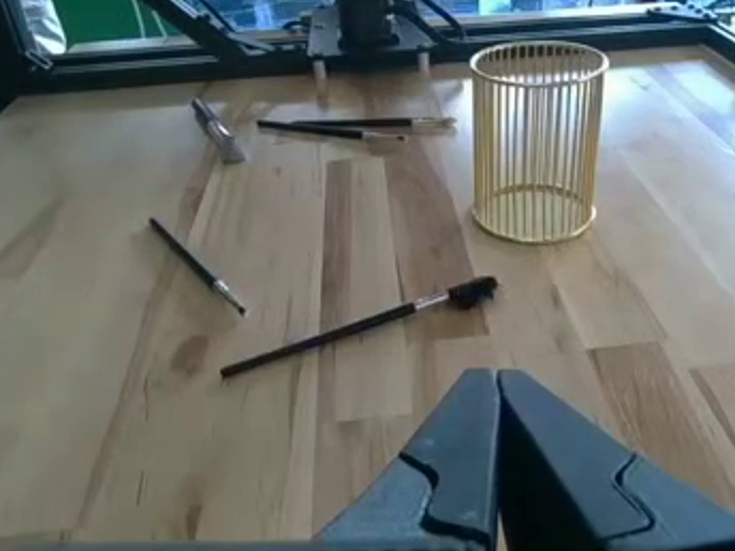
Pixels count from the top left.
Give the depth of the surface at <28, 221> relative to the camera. Around 0.499 metres.
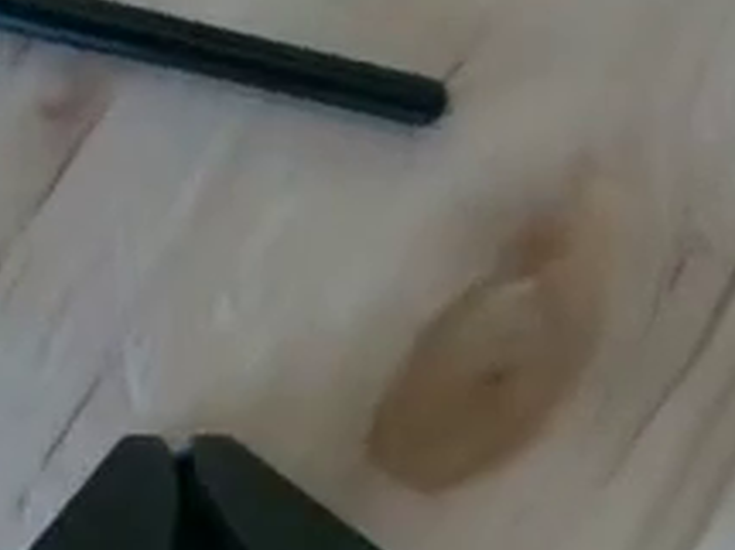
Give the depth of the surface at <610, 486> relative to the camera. Around 0.108 metres.
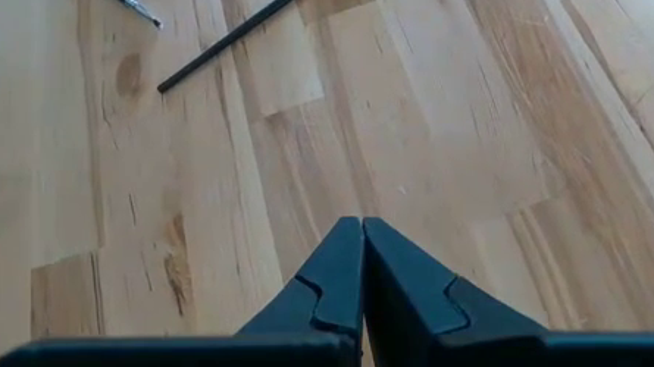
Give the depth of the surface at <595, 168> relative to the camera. Around 0.210 metres.
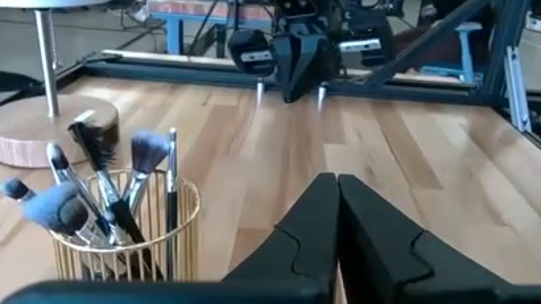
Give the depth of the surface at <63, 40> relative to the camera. Around 2.950 metres.
